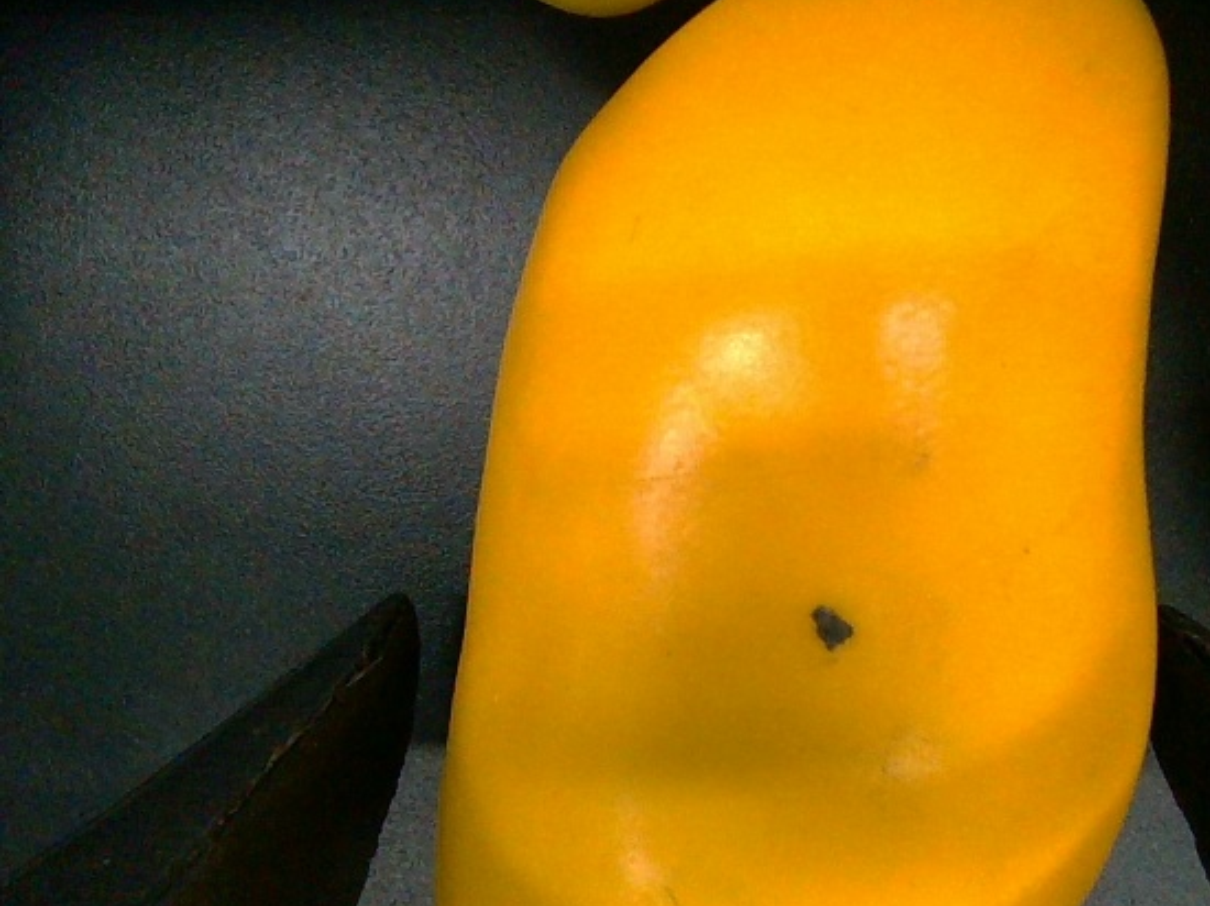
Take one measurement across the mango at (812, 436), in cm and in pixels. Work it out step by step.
Actual size ≈ 5.5 cm
Opposite edges: (491, 430), (1142, 444)
Apparent size = sqrt((1142 - 491)^2 + (444 - 430)^2) = 651 px
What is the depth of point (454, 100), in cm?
10.5
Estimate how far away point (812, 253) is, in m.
0.065
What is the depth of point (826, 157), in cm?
6.7
